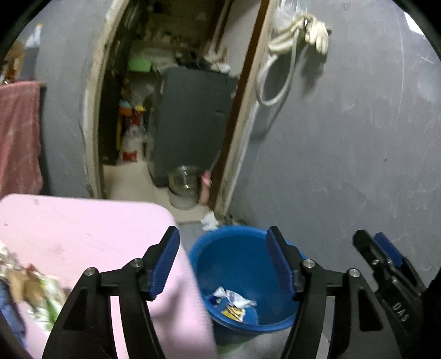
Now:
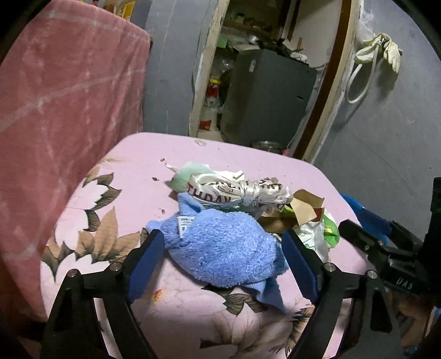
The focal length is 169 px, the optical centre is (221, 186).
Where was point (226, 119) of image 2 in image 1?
[150, 147]
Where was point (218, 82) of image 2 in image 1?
[142, 109]
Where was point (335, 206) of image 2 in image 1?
hidden
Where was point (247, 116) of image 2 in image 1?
[160, 143]
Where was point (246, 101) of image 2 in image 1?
[158, 126]
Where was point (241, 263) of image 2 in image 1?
out of view
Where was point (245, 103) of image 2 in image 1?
[157, 128]
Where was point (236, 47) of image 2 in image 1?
[159, 69]
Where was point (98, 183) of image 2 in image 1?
out of view
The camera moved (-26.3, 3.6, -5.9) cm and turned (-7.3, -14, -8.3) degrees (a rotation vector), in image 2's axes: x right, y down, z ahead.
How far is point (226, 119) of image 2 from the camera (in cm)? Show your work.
Same point in image 1: (150, 147)
Lens distortion: too large to triangulate
Depth ≈ 141.0 cm
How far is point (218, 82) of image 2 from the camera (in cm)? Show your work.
Same point in image 1: (142, 109)
Lens distortion: too large to triangulate
Depth ≈ 143.4 cm
